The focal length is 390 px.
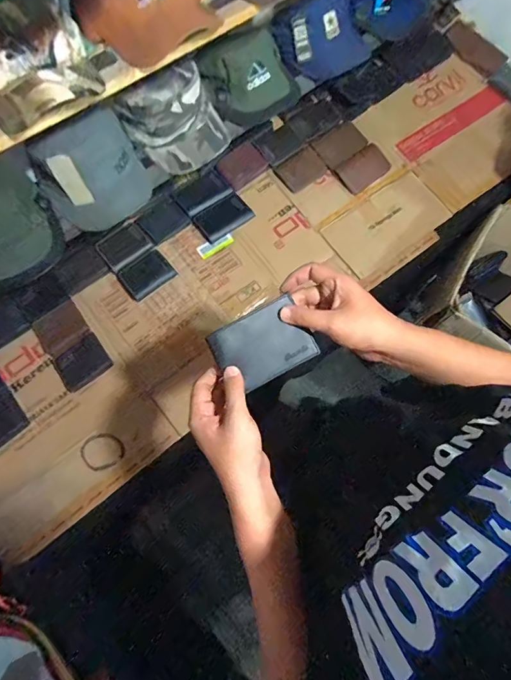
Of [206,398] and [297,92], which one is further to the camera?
[297,92]

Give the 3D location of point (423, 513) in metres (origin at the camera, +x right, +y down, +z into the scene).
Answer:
(0.115, 0.119, 0.262)

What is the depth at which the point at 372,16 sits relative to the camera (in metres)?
0.857

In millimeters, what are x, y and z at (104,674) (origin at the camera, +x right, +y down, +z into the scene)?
(-283, 627, 729)

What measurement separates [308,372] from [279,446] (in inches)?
3.59

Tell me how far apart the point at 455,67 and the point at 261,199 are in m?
0.740

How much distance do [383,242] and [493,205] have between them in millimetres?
284

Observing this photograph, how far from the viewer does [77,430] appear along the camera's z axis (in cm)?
84.7

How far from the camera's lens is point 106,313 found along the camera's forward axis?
921mm

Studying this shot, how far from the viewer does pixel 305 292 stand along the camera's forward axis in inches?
18.80

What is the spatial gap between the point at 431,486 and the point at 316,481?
153 millimetres

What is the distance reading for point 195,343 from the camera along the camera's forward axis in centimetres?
91.0

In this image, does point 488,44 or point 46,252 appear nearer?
point 46,252

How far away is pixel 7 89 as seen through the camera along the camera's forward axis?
53.7cm

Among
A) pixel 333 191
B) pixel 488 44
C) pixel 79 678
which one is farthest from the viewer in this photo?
pixel 488 44

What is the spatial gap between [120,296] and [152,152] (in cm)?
33.4

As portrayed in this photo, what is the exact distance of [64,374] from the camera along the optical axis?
0.885m

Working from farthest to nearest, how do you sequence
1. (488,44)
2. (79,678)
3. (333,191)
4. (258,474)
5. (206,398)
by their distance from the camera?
(488,44) > (333,191) > (79,678) > (206,398) > (258,474)

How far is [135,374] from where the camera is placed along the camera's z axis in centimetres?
89.1

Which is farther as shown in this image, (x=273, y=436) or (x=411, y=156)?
(x=411, y=156)

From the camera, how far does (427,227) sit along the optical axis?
99.2 centimetres

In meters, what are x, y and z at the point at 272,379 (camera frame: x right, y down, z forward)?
(0.020, 0.047, 0.454)

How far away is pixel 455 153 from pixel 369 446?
0.969 m
